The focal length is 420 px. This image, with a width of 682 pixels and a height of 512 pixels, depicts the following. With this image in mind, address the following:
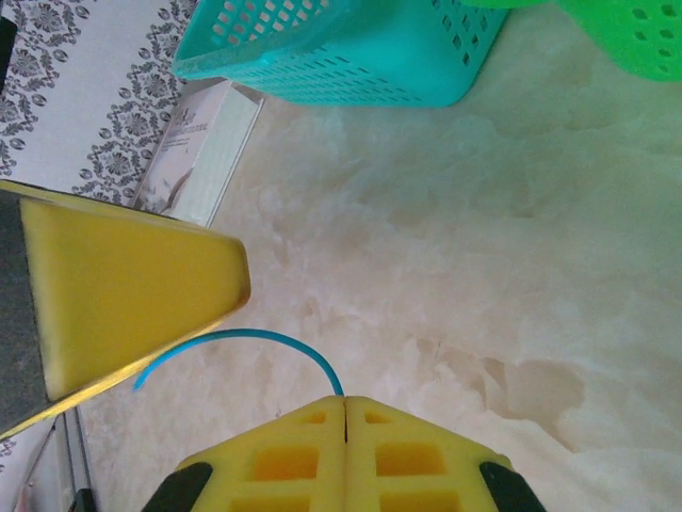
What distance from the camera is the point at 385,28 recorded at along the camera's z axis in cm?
17.4

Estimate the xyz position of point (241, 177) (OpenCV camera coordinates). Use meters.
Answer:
(-0.101, -0.084, 0.423)

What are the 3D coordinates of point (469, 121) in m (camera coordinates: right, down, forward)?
(0.071, -0.077, 0.230)

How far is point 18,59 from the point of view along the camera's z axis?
1.586 ft

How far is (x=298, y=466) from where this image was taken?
7.2 centimetres

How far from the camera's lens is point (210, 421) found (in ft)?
1.014

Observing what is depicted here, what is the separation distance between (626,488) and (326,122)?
0.972 ft

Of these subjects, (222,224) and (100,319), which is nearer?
(100,319)

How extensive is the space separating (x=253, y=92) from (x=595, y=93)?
0.352 m

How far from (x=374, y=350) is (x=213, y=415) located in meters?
0.158

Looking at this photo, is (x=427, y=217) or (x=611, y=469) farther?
(x=427, y=217)

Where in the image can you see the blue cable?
[245, 333]

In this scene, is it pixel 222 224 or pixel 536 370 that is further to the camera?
pixel 222 224

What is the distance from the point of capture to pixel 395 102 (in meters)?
0.261

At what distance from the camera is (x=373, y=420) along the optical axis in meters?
0.080

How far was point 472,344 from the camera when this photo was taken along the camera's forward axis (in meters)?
0.184

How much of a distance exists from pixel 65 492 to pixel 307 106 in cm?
49.6

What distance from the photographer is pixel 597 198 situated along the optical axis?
167mm
